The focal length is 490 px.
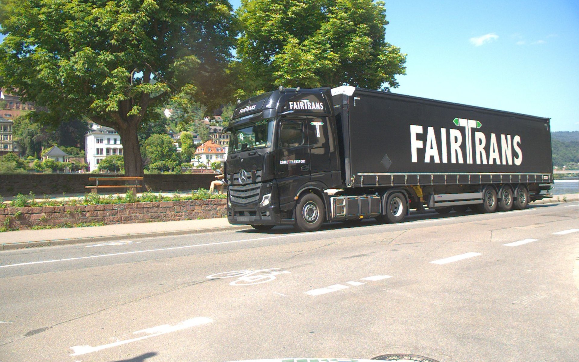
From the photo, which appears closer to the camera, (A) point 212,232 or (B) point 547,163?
(A) point 212,232

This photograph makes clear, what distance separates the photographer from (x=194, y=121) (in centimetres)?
2173

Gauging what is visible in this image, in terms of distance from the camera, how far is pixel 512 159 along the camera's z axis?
67.3ft

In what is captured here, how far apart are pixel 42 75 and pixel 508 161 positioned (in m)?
19.5

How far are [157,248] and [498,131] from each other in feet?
49.5

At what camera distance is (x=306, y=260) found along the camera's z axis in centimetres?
878

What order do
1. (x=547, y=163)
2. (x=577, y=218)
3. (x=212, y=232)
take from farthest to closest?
(x=547, y=163) → (x=577, y=218) → (x=212, y=232)

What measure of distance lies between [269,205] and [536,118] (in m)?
15.0

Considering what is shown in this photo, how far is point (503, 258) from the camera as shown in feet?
29.2

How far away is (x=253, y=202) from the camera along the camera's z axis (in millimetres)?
13596

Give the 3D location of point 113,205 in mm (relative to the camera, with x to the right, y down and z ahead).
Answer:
(-5930, 848, 15999)

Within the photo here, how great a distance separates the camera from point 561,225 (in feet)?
46.3

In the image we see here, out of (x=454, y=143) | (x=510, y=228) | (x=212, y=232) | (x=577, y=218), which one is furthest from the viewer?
(x=454, y=143)

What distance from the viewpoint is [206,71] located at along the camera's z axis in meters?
25.0

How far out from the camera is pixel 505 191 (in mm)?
20091

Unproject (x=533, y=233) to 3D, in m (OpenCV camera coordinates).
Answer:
(5.92, 1.32, 12.04)

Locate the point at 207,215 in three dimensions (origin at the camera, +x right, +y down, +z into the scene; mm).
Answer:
(-3242, 1343, 18161)

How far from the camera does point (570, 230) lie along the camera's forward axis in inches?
503

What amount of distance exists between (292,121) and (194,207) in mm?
6276

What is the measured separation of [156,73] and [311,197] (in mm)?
14022

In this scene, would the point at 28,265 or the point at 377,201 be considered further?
the point at 377,201

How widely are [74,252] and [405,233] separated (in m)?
7.76

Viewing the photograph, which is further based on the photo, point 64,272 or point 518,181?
point 518,181
